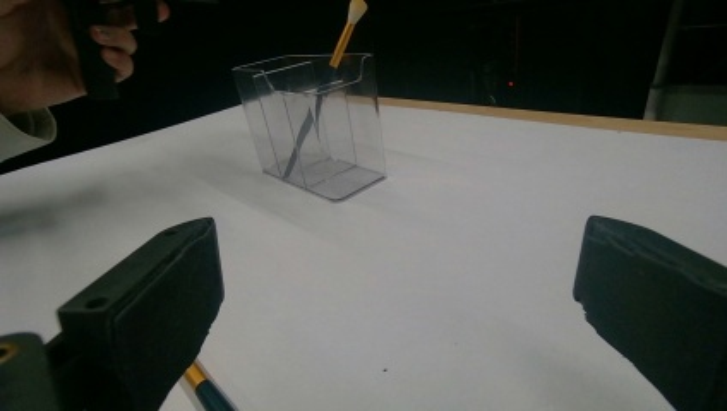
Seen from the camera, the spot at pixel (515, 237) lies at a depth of 22.9 cm.
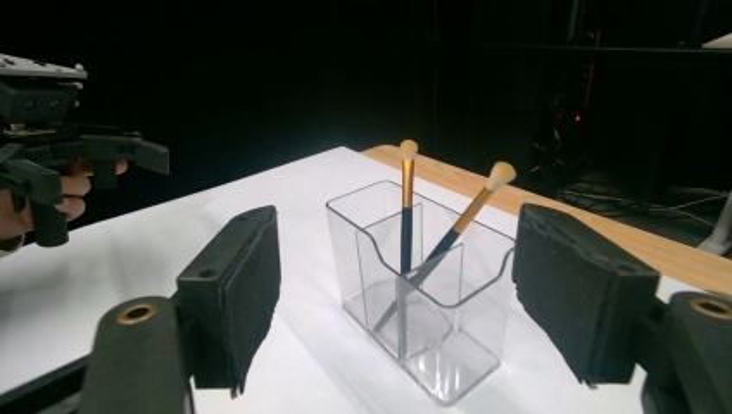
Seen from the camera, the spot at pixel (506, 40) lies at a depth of 153.7 cm.
